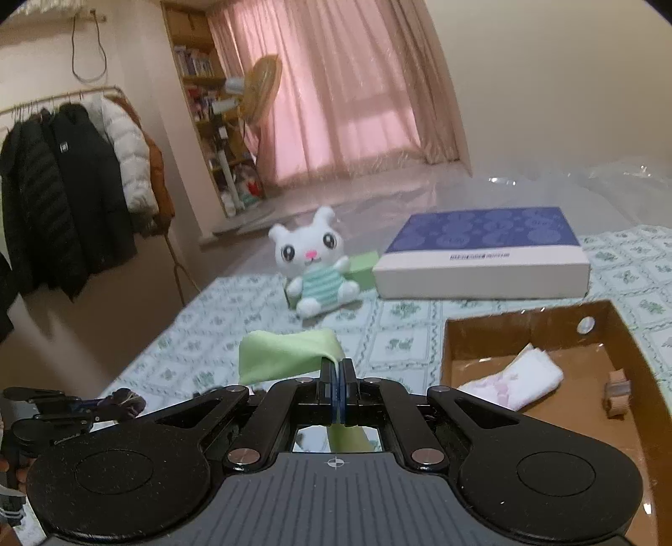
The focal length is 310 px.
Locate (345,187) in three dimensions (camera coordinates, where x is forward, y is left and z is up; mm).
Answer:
(1711, -58, 573)

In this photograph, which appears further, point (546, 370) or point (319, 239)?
point (319, 239)

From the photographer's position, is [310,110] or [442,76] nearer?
[442,76]

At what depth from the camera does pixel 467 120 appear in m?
1.037

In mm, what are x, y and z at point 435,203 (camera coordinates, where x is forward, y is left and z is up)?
(910, -309, 267)

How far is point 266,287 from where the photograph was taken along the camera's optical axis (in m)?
0.722

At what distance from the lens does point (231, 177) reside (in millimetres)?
1615

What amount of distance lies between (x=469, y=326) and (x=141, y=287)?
1535 millimetres

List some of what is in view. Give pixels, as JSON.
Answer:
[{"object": "cardboard box", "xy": [626, 338]}]

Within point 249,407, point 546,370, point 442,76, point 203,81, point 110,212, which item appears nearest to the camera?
point 249,407

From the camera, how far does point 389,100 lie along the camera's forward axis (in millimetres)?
1707

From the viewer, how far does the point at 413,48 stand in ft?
4.664

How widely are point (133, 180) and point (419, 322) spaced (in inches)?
40.12

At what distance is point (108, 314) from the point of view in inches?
47.35

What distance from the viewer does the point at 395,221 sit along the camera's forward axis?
0.886 metres

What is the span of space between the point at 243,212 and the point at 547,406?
1.816 meters

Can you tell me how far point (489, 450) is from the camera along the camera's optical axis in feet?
0.194

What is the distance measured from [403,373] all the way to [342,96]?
193.7cm
